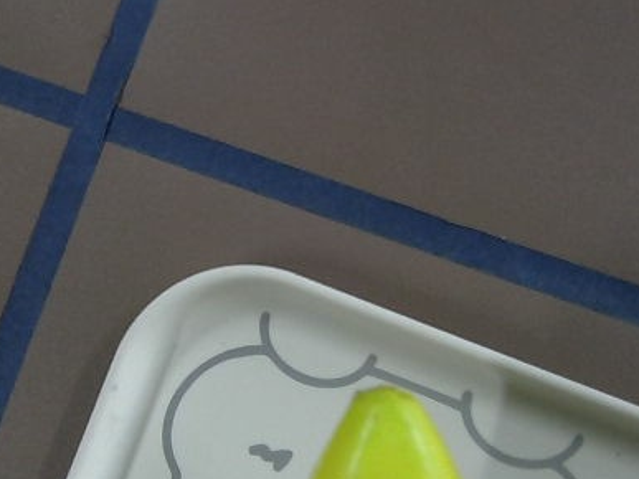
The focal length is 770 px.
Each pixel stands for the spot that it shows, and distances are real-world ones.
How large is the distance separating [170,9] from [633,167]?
129 millimetres

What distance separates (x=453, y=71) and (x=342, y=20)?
33 millimetres

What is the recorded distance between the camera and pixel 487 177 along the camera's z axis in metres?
0.202

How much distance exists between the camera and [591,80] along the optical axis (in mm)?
204

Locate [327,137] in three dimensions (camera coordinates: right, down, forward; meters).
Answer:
(0.002, -0.027, 0.205)

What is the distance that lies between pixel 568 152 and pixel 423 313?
0.056 meters

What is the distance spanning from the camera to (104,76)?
0.210 metres

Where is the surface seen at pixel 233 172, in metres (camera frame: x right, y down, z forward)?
(-0.023, -0.018, 0.205)

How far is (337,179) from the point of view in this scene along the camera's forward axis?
20.3cm

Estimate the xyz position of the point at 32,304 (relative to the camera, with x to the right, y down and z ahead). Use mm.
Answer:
(-76, 17, 202)

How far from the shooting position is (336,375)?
0.637 ft

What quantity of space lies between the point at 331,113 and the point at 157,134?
47 mm

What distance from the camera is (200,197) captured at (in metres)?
0.204

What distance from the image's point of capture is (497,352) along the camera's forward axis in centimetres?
19.0

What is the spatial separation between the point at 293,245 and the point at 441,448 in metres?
0.087

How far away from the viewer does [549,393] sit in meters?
0.189

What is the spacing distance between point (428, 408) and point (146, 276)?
0.266 feet

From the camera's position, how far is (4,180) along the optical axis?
8.16 inches
